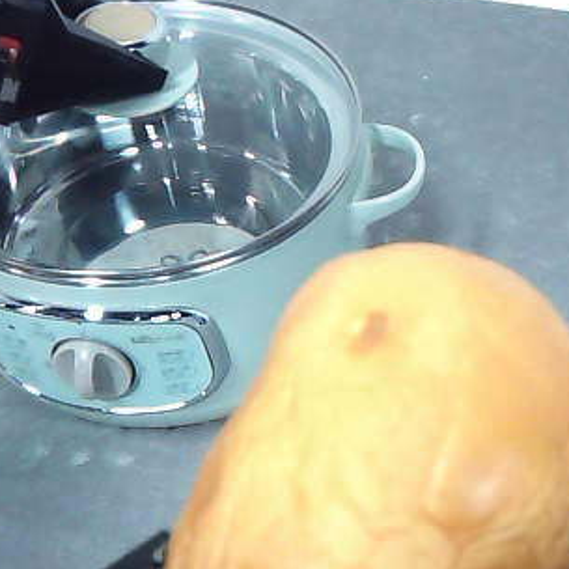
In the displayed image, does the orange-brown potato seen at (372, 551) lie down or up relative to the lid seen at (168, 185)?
down
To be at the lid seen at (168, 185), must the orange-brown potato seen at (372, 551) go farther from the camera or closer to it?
farther
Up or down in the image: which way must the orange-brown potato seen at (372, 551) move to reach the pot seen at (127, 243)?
up
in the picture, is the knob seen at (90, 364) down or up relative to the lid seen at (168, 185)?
down
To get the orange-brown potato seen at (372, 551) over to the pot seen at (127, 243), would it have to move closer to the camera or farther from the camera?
farther
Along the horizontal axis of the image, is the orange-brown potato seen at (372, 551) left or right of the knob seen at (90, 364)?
right
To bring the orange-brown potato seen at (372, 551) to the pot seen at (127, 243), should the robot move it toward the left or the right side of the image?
left
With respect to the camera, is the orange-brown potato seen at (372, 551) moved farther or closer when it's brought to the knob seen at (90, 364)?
farther
